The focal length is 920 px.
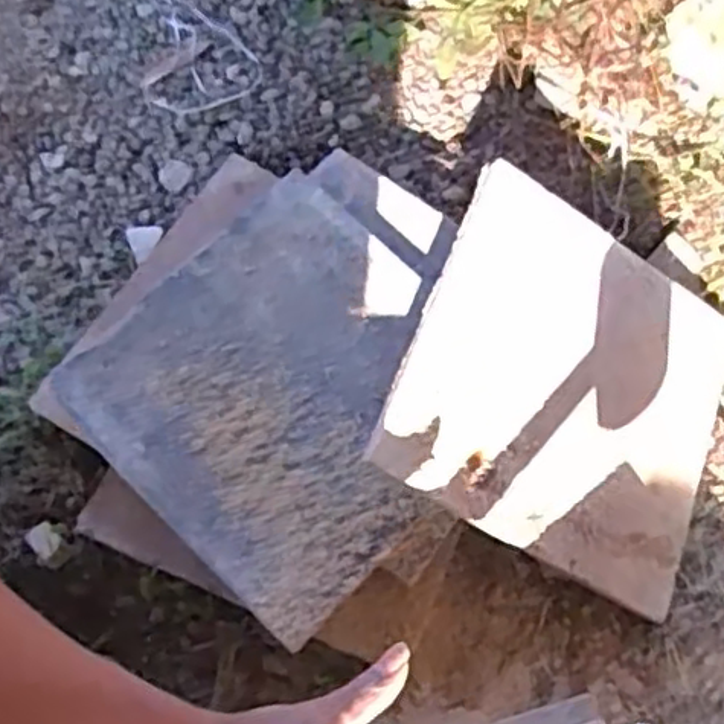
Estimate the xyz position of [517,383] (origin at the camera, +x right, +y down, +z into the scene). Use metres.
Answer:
(0.108, 0.013, 0.632)

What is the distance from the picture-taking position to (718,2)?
0.787 m

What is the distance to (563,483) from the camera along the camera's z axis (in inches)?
24.85

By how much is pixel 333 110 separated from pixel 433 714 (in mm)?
489

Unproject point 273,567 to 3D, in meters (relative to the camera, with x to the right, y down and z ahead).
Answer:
(-0.056, 0.130, 0.601)

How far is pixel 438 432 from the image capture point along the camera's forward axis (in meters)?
0.596

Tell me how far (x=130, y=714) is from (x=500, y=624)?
0.331 meters

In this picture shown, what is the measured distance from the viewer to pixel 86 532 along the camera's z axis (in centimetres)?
65.7

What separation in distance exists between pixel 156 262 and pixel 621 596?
415 millimetres

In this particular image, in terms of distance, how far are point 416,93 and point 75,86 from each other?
0.298 metres

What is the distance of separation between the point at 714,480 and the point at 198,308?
1.336ft

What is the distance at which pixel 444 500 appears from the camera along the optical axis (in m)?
0.590

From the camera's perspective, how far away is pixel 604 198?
768 millimetres

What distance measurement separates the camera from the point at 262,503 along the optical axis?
24.24 inches

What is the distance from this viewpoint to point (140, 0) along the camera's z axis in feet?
2.672

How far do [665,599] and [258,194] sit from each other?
422mm

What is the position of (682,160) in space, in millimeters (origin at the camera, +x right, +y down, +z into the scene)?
(267, -168, 746)

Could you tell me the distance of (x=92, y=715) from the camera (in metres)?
0.385
